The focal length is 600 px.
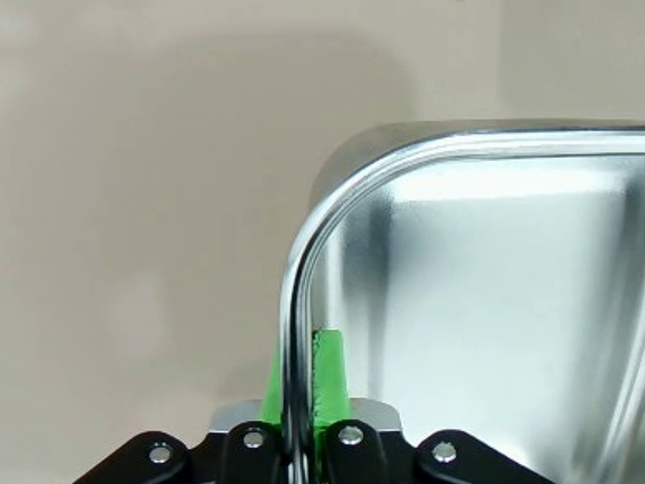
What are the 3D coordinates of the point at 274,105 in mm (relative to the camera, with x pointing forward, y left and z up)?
(294, 24, 68)

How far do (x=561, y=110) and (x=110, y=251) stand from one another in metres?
0.262

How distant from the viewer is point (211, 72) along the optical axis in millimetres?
284

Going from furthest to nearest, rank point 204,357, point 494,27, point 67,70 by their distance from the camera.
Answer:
point 204,357 > point 494,27 > point 67,70

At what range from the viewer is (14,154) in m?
0.280

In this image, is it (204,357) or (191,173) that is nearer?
(191,173)

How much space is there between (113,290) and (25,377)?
0.269 feet

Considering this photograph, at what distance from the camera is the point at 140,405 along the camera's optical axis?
0.336 meters

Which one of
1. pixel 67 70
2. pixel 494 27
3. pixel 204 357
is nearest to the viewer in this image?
pixel 67 70

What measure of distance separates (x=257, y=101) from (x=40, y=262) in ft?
0.474

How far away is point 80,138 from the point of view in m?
0.283

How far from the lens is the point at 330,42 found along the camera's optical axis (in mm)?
288

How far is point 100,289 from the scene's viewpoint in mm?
310

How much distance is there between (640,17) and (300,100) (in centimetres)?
21.2

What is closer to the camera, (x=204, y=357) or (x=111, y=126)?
(x=111, y=126)

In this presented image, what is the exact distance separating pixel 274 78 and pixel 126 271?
0.417ft

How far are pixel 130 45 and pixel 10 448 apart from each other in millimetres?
257

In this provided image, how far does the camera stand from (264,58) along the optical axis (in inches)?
11.26

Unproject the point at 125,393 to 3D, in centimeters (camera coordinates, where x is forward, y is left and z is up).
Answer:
(33.2, 11.5, -8.9)

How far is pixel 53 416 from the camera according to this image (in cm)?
33.0

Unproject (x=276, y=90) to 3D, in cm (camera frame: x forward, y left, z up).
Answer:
(29.2, 2.3, 7.5)

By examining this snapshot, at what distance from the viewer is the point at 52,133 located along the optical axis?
0.280m
